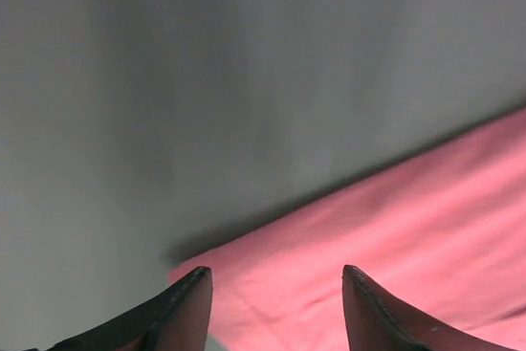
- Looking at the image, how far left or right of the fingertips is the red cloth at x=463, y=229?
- 0.096 metres to the right
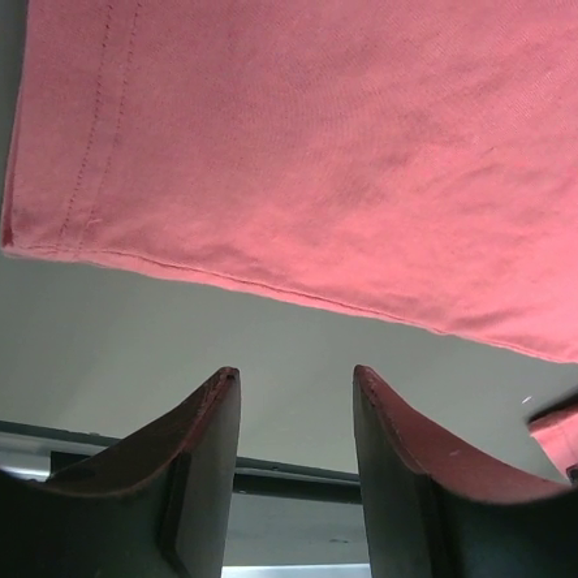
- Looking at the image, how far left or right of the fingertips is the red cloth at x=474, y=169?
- 0.063 metres to the right
